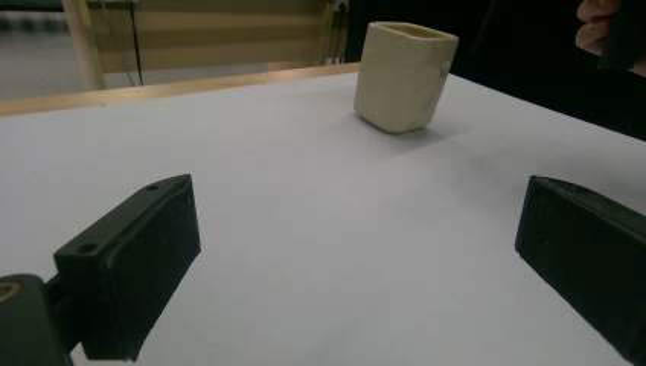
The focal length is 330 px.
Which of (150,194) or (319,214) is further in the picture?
(319,214)

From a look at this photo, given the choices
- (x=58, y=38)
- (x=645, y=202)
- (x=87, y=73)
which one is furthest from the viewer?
(x=58, y=38)

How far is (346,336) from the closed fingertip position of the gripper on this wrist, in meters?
0.103

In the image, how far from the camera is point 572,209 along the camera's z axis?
0.257ft

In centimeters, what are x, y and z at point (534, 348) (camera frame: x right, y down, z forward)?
(11.9, 9.3, 18.5)

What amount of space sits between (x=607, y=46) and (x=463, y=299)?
0.252m

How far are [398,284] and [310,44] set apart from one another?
6.426ft

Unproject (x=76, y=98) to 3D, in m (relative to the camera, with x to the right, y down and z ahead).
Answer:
(-0.303, -0.105, 0.403)

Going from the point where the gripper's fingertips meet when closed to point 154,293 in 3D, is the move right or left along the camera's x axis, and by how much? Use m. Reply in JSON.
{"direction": "left", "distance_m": 0.047}

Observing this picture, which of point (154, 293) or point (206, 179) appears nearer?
point (154, 293)

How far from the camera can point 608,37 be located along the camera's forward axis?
10.85 inches

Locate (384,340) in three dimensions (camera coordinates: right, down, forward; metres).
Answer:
(0.033, 0.084, 0.177)

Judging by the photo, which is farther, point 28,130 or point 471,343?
point 28,130

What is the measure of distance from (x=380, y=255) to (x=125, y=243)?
0.611 ft

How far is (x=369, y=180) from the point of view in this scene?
304 millimetres

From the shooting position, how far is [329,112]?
42.1cm

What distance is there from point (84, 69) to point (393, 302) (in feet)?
6.055

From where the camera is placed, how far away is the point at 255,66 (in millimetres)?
1795

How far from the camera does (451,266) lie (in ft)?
0.751

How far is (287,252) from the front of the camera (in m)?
0.219

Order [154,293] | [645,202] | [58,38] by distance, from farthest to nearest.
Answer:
[58,38], [645,202], [154,293]

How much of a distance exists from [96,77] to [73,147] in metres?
1.421

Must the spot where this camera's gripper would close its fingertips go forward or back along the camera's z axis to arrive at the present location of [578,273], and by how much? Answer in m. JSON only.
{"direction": "back", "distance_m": 0.035}

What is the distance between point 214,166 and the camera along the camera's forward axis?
28.9 centimetres

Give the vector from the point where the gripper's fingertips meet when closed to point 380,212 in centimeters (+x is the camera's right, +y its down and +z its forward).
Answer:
(3.6, 2.2, 15.5)

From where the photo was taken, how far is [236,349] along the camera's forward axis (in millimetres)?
163

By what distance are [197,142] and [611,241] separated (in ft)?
1.027
